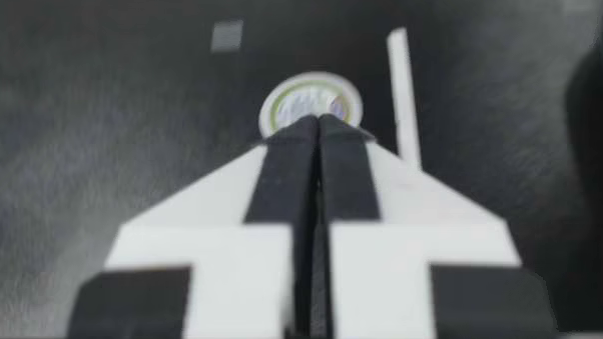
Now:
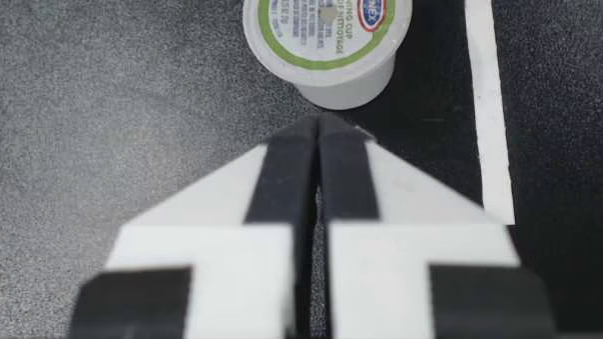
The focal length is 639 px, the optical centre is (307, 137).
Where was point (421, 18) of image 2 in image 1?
[371, 122]
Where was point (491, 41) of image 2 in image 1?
[415, 136]
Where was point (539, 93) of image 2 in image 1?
[445, 167]
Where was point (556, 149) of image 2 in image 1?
hidden
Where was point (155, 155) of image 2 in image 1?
hidden
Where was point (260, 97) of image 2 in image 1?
hidden
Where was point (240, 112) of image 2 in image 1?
hidden
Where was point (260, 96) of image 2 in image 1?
hidden
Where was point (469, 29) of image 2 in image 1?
[402, 129]
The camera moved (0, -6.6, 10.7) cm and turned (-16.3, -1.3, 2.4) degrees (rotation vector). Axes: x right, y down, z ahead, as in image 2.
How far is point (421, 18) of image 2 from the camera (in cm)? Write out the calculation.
Match in image 1: (371, 122)
Lens distortion: small
With the camera's turn undone = (371, 122) rotated by (16.3, 1.3, -2.4) degrees = (385, -70)
Disparity in y = -70 - 18 = -88 px
Pixels from centre = -70 - 137 = -207 px
Depth = (focal length · move down - pixels from centre · move ahead) / disparity = (639 · (-6.6) - (-207) · 10.7) / (-88) = (-4217.4 - (-2214.9)) / (-88) = -2002.5 / (-88) = 22.8 cm
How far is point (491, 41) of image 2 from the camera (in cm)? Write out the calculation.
Match in image 1: (415, 136)
Lens distortion: small
With the camera's turn undone = (415, 136) rotated by (16.3, 1.3, -2.4) degrees = (431, -56)
Disparity in y = -56 - 41 = -97 px
Pixels from centre = -56 - 137 = -193 px
Depth = (focal length · move down - pixels from centre · move ahead) / disparity = (639 · (-6.6) - (-193) · 10.7) / (-97) = (-4217.4 - (-2065.1)) / (-97) = -2152.3 / (-97) = 22.2 cm
